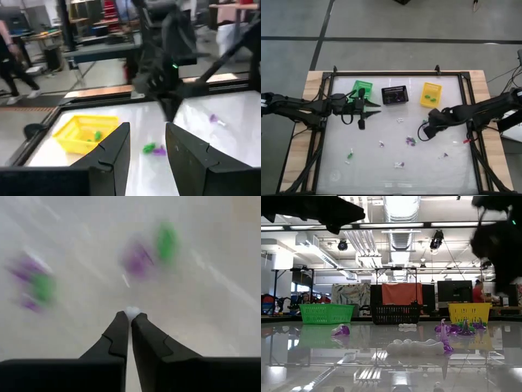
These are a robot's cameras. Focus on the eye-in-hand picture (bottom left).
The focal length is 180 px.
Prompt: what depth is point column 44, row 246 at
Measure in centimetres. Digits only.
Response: 18.2

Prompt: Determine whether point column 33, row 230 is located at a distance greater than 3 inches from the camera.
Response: Yes.

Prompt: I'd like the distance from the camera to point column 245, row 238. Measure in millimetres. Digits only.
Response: 148

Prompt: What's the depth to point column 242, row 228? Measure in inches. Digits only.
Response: 5.8

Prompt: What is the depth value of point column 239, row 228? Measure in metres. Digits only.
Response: 0.148

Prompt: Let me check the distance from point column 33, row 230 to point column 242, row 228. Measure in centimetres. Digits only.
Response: 20.0

